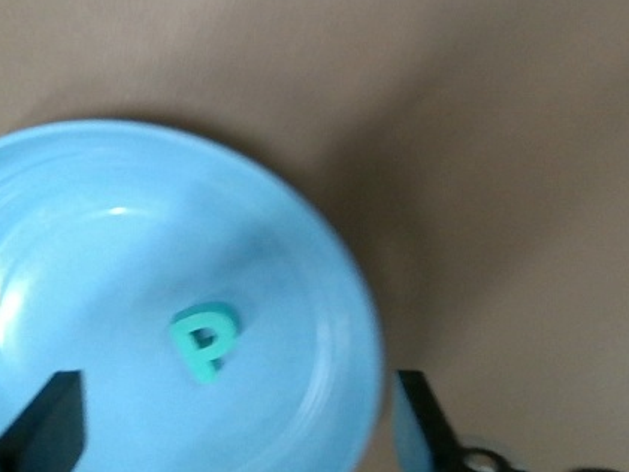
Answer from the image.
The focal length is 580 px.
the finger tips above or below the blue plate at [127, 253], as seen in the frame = below
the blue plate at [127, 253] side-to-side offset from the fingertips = 4.8 centimetres to the left
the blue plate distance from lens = 22.7 centimetres
